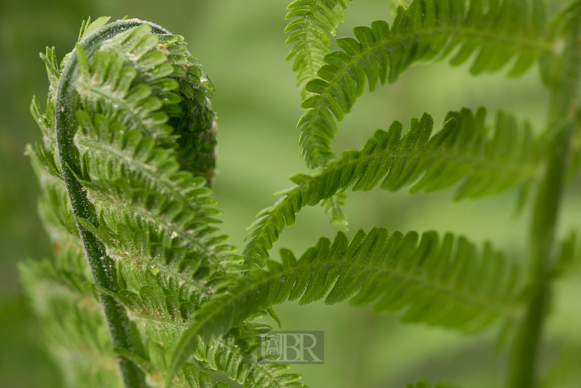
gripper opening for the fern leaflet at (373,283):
19 mm
